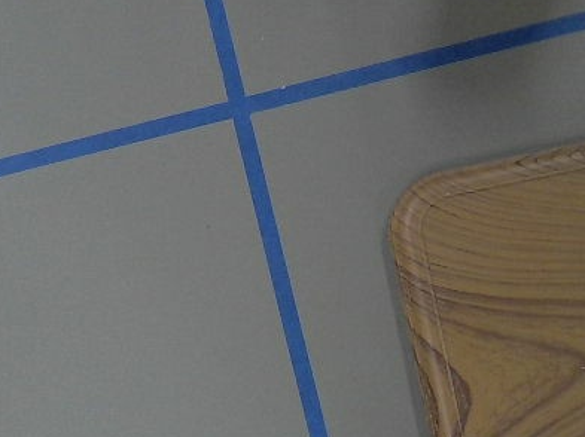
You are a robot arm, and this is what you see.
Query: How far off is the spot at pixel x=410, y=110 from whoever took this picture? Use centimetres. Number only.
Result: 40.1
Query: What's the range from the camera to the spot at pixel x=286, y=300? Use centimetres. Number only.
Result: 39.2
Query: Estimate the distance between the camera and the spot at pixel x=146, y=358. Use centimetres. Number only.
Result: 38.7
